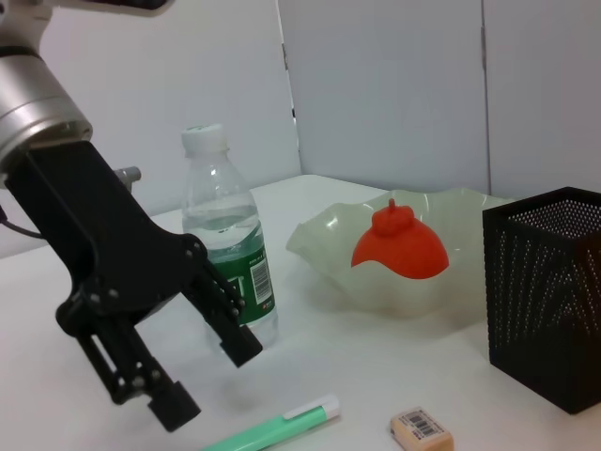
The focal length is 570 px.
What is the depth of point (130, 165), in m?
0.88
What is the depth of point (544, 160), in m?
0.64
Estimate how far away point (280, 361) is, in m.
0.43
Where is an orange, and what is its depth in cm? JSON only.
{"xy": [399, 246], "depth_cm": 47.8}
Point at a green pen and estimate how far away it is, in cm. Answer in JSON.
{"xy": [283, 427], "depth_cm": 34.4}
